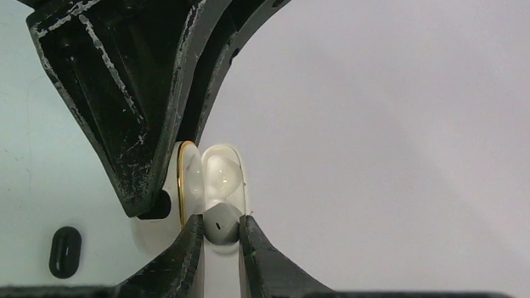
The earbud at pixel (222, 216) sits 7 millimeters from the gripper's fingertips.
